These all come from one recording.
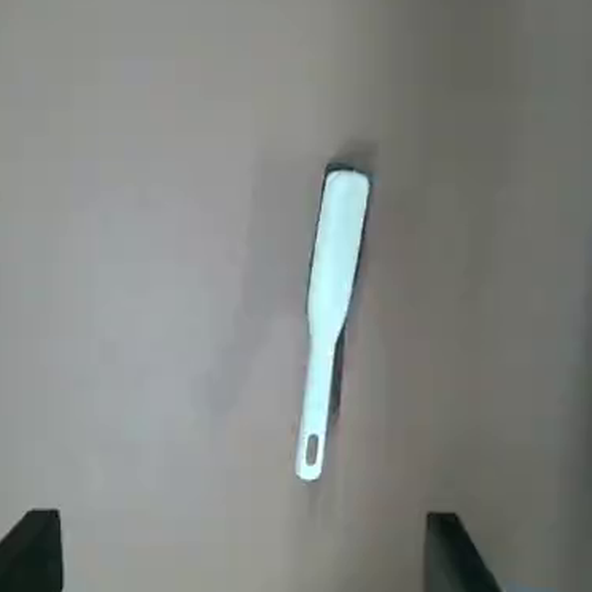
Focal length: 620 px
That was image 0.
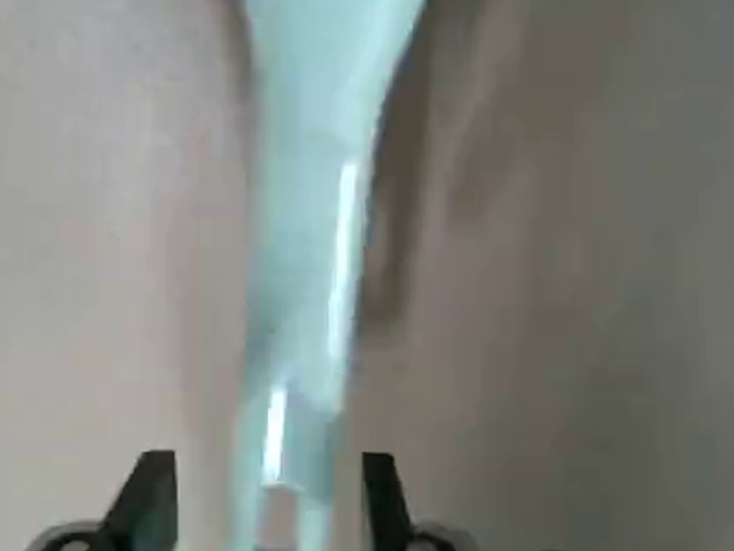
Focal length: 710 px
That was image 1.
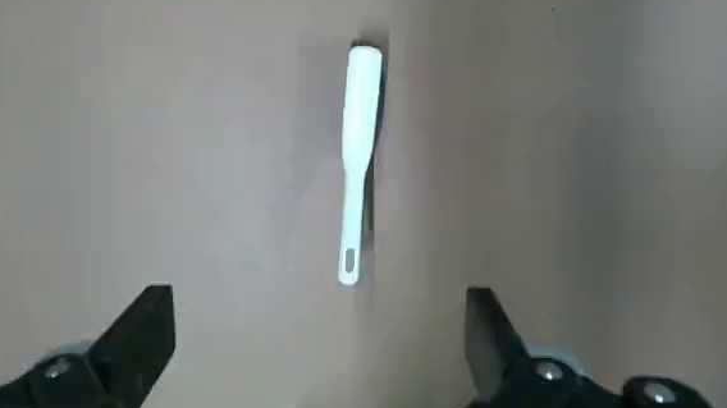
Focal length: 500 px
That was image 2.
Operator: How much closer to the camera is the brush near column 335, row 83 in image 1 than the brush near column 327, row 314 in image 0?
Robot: 42.4 centimeters
